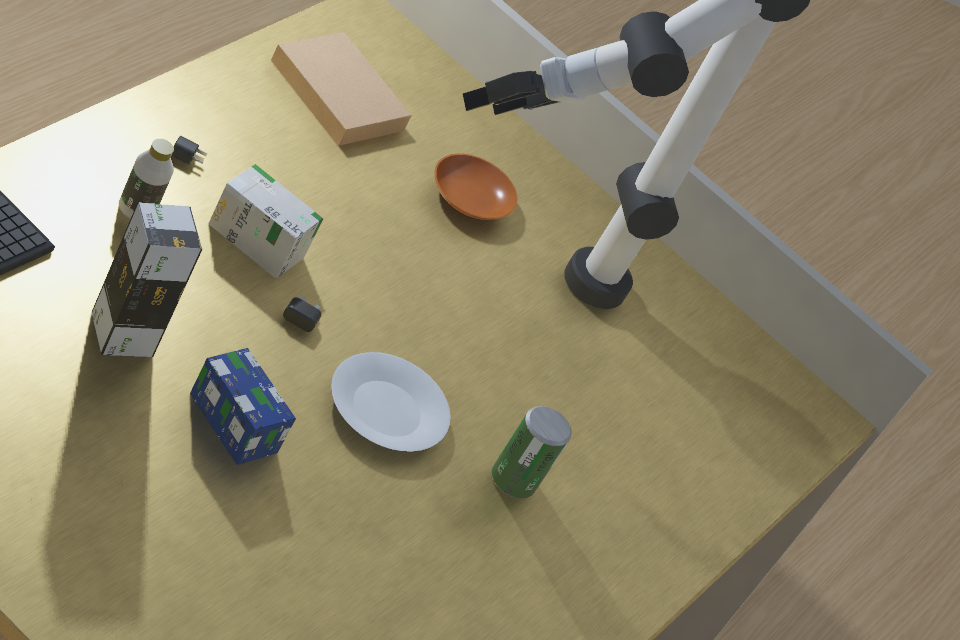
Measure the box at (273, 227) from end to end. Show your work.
Physical span ≈ 14.3 cm
Edge pixels: (224, 188), (305, 253)
Span in pixels = √((305 − 224)² + (253 − 188)²) = 104 px
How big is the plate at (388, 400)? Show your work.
Physical span ≈ 16.9 cm
Edge pixels: (334, 373), (447, 430)
Span in pixels = √((447 − 334)² + (430 − 373)²) = 127 px
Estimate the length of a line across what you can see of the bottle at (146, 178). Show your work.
Physical span ≈ 5.0 cm
Edge pixels: (131, 172), (166, 186)
Span in pixels = √((166 − 131)² + (186 − 172)²) = 38 px
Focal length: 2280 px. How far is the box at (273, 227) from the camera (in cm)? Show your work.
Depth = focal length × physical span ÷ span in pixels = 2280 × 14.3 ÷ 104 = 313.5 cm
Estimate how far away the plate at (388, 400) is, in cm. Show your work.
Depth = focal length × physical span ÷ span in pixels = 2280 × 16.9 ÷ 127 = 303.4 cm
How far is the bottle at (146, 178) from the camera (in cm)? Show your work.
Depth = focal length × physical span ÷ span in pixels = 2280 × 5.0 ÷ 38 = 300.0 cm
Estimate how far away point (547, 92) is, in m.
2.994
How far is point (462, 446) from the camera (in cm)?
305.4
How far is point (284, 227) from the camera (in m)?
3.079
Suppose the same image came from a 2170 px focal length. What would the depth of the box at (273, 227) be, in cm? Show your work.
Depth = focal length × physical span ÷ span in pixels = 2170 × 14.3 ÷ 104 = 298.4 cm
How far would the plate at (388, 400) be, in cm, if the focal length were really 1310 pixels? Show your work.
Depth = focal length × physical span ÷ span in pixels = 1310 × 16.9 ÷ 127 = 174.3 cm
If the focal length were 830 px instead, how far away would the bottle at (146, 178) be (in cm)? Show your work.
Depth = focal length × physical span ÷ span in pixels = 830 × 5.0 ÷ 38 = 109.2 cm
